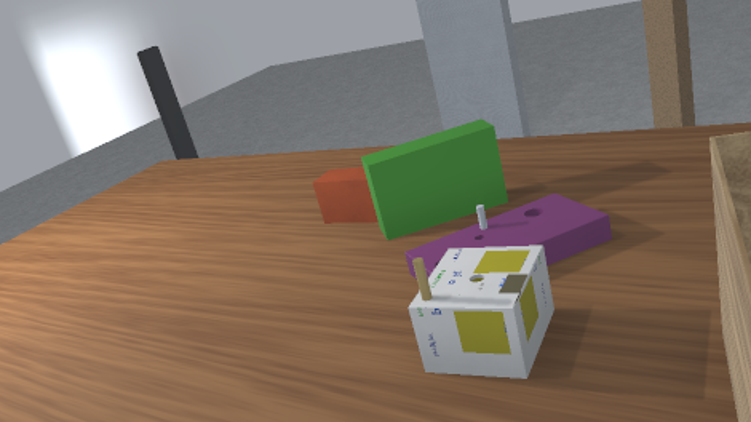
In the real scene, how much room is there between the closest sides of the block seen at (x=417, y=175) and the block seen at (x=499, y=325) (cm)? 15.9cm
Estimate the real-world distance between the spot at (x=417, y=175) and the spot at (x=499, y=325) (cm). 25.5cm
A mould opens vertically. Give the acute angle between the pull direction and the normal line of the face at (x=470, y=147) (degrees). 90 degrees
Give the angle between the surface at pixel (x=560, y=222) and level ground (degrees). 0 degrees
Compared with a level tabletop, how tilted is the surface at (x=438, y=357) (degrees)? 90 degrees
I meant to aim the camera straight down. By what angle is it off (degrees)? 69 degrees
